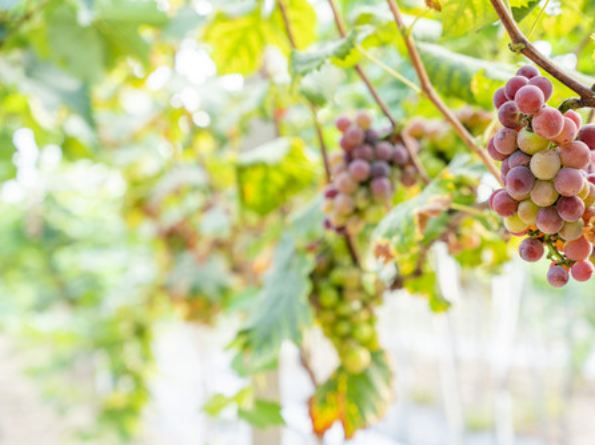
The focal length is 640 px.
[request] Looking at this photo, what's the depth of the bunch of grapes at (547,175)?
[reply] About 52.7 cm
